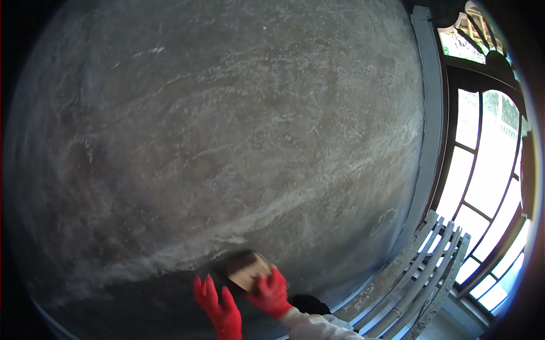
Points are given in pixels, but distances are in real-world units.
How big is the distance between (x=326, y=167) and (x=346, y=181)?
10.7cm

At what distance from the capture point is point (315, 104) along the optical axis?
0.333 m

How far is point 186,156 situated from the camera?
0.270m

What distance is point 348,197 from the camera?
0.501m

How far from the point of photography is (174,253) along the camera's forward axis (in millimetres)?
323

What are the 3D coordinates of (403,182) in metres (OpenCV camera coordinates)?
(0.695, 0.036, 0.695)

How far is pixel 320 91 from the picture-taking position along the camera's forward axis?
32.8 centimetres

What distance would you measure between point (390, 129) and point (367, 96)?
0.630 ft

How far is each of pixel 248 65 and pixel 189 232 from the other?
33.9 cm

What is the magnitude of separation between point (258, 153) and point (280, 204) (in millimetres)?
136

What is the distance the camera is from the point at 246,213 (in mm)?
363

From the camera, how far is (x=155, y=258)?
30.7 cm

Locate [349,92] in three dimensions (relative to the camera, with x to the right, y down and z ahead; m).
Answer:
(0.200, -0.203, 0.358)

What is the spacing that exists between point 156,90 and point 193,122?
86 millimetres

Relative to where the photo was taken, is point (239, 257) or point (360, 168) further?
point (360, 168)

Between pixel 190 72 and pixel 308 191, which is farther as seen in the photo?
pixel 308 191

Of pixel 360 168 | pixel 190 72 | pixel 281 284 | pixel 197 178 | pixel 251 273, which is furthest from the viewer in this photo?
pixel 360 168

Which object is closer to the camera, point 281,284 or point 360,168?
point 281,284

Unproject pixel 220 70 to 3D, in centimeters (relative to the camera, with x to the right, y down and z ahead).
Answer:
(-7.7, -17.1, 23.8)

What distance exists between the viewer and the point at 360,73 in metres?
0.349

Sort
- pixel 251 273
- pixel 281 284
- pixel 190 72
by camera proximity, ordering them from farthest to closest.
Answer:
pixel 281 284 > pixel 251 273 > pixel 190 72

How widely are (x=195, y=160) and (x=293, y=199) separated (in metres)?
0.238

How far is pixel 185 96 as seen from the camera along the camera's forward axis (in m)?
0.231
